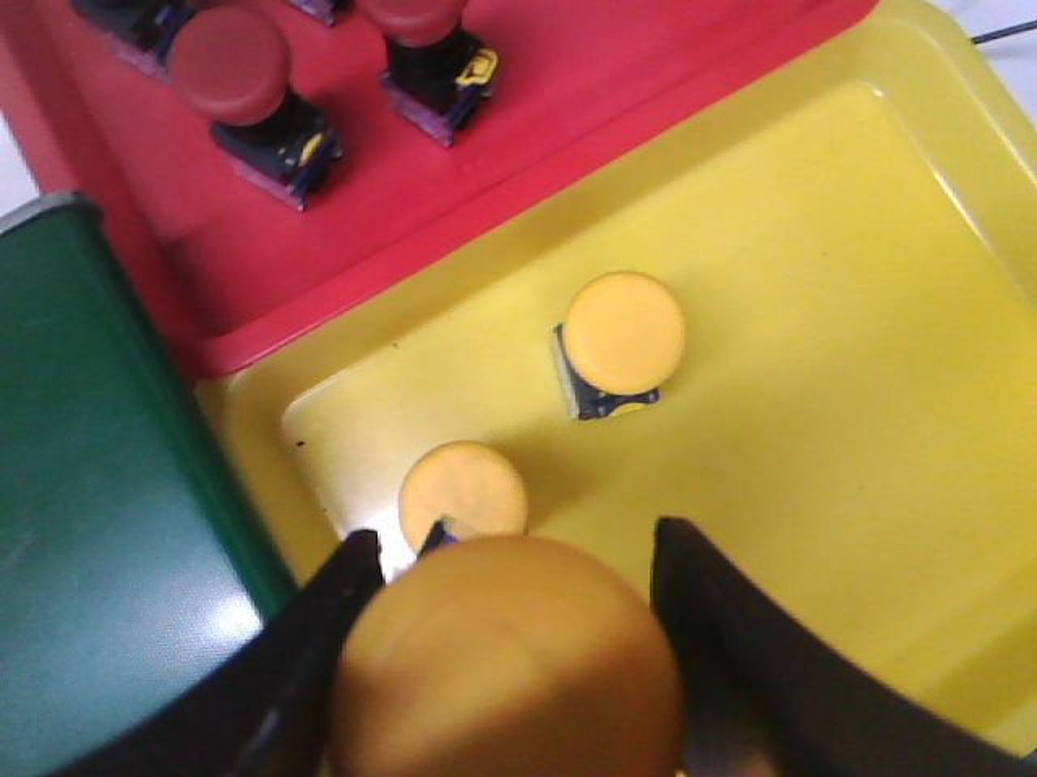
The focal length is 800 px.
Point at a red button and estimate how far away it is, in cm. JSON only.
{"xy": [229, 57], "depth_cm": 25.2}
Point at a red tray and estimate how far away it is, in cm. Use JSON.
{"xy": [235, 274], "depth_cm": 31.4}
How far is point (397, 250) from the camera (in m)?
0.289
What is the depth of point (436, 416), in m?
0.309
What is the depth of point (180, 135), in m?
0.325
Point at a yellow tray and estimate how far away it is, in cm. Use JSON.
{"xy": [836, 222], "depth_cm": 33.0}
